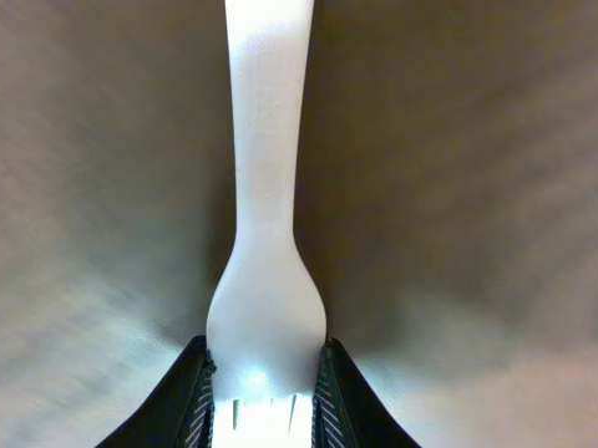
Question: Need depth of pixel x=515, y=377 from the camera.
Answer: 0.100 meters

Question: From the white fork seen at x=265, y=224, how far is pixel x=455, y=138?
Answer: 0.044 meters

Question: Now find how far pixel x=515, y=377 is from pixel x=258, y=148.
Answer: 0.080 meters

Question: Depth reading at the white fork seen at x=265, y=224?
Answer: 0.087 meters

